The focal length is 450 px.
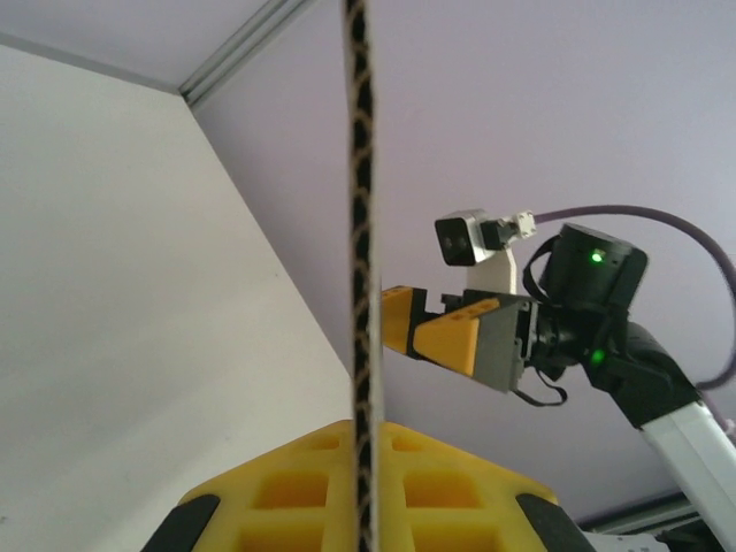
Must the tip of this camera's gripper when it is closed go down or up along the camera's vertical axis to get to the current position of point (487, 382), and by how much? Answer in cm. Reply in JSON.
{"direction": "down", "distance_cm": 3.0}

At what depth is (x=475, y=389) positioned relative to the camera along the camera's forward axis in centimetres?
76.2

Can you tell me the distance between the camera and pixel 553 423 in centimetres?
73.7

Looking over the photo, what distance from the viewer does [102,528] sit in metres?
0.33

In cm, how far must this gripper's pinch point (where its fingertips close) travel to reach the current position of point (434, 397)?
72.2

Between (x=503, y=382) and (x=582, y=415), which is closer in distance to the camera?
(x=503, y=382)

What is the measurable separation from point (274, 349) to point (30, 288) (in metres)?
0.30

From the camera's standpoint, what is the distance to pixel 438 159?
69.2 centimetres

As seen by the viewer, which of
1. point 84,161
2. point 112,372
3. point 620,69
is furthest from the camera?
point 620,69

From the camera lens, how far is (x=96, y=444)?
35.9 centimetres

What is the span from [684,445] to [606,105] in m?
0.46

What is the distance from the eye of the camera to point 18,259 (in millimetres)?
382

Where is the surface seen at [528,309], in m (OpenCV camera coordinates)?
(0.108, 0.022, 0.296)

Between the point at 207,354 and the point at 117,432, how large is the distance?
14.2cm

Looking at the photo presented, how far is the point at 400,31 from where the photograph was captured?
66.9 cm

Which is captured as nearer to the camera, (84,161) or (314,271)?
(84,161)

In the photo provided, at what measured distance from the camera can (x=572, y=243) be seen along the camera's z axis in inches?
13.51

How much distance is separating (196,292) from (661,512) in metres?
0.77

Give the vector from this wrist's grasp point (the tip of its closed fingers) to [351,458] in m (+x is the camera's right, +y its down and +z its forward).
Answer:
(-0.004, -0.005, -0.020)

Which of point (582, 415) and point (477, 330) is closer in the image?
point (477, 330)

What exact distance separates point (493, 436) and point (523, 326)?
0.54 m

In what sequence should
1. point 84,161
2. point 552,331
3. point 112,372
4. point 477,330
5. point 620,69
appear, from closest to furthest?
point 477,330 < point 552,331 < point 112,372 < point 84,161 < point 620,69

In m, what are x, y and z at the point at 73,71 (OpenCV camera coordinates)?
(-0.363, -0.255, 0.558)

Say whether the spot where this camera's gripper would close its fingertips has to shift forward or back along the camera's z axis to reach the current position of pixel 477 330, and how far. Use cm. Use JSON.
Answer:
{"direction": "forward", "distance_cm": 17.2}

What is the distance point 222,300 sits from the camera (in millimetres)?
576

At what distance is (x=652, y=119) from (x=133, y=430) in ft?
2.36

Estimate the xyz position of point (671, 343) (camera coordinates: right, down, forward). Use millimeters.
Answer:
(455, 99, 661)
